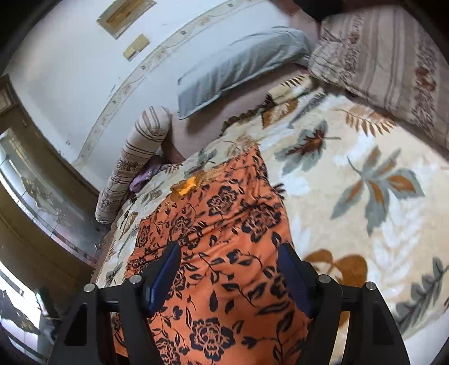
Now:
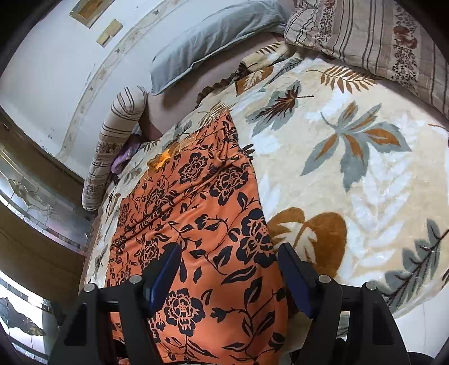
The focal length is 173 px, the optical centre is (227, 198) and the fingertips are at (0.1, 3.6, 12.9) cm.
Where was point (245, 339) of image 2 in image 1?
[274, 363]
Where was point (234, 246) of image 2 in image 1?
[268, 282]
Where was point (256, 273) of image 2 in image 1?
[289, 307]
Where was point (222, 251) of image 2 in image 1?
[256, 287]
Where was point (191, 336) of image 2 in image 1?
[218, 361]
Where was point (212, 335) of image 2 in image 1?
[240, 360]
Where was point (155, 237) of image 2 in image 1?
[182, 266]
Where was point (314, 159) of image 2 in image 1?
[341, 204]
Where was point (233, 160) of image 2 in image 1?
[265, 199]
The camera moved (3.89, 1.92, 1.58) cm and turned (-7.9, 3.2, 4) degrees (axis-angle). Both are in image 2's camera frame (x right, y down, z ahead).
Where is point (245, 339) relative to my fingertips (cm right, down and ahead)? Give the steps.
Same point in image 1: (274, 363)
Lens distortion: too large to triangulate
Depth ≈ 13.4 cm
Right of the camera ≈ 1.9 cm
Down from the camera ≈ 14.6 cm
From the fingertips = (right, down, depth) - fingertips = (1.9, 14.6, 13.4) - (0.1, 3.6, 12.9) = (1.8, 11.0, 0.5) cm
Would closing now pinch that exact spot? no
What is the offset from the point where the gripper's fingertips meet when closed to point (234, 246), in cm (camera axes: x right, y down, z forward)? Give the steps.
Same point in image 1: (268, 282)
Lens distortion: too large to triangulate
Depth ≈ 19.5 cm
Right of the camera ≈ 0.8 cm
Down from the camera ≈ 5.6 cm
From the fingertips = (right, down, depth) - fingertips = (0.8, 5.6, 19.5) - (0.1, 3.6, 12.9) = (0.7, 2.0, 6.6) cm
Would closing now pinch that exact spot? no
